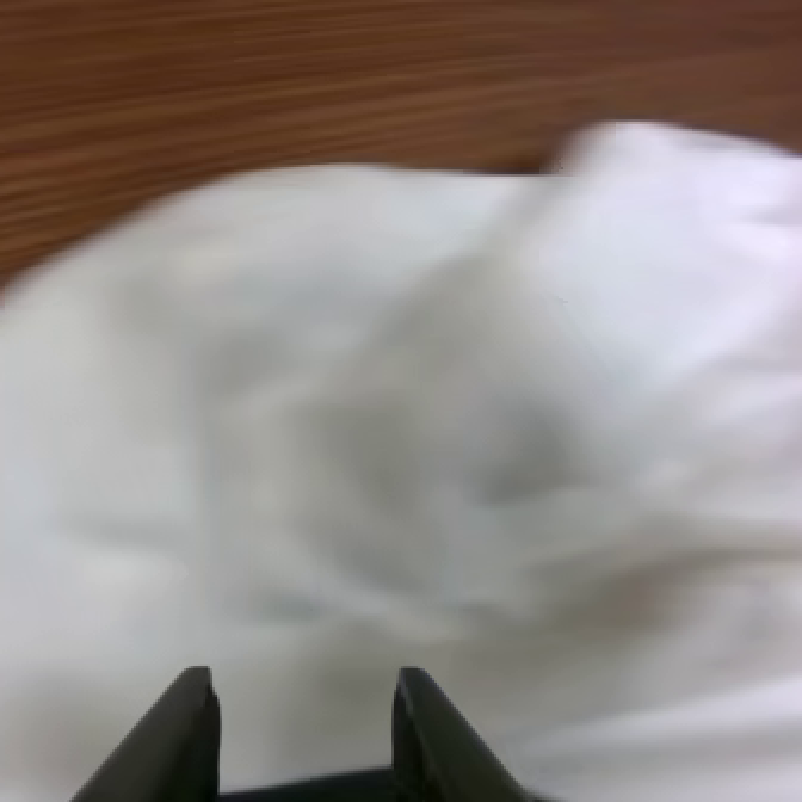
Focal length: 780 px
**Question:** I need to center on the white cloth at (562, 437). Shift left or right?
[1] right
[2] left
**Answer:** 1

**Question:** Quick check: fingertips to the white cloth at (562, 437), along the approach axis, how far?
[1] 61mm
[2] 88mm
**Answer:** 2

